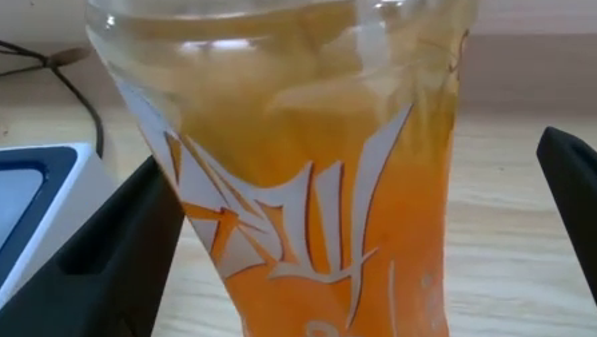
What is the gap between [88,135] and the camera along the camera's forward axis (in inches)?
14.36

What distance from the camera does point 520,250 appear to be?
0.20m

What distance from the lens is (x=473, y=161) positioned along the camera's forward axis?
0.26m

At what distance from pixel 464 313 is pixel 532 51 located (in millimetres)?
261

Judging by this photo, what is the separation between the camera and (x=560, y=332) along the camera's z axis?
171mm

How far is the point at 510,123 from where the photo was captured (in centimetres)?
28.2

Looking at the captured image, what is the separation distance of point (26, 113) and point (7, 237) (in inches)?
10.80

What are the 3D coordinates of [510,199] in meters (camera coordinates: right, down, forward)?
(0.118, 0.017, 0.230)

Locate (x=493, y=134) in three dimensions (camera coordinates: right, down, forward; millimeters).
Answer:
(129, -23, 276)

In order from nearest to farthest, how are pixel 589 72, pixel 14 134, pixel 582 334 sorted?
1. pixel 582 334
2. pixel 589 72
3. pixel 14 134

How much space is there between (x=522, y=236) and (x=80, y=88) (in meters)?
0.40

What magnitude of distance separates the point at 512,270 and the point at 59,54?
0.51m

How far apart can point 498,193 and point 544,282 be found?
0.06 meters

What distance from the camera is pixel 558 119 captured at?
10.96 inches

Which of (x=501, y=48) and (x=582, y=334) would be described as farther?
(x=501, y=48)

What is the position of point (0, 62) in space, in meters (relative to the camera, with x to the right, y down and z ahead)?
(-0.327, -0.118, 0.508)

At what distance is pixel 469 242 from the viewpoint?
0.21 metres

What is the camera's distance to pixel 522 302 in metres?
0.18

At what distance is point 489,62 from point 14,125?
0.41 metres

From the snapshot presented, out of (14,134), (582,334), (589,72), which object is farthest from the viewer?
(14,134)

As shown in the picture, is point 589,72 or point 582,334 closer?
point 582,334

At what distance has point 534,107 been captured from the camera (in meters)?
0.29
